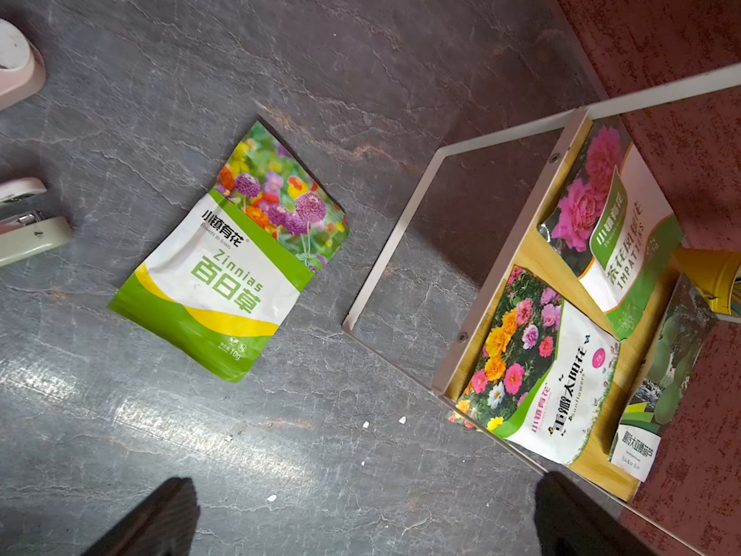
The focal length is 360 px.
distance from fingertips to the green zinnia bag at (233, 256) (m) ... 0.236
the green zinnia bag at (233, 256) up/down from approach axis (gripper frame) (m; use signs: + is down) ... 0.020
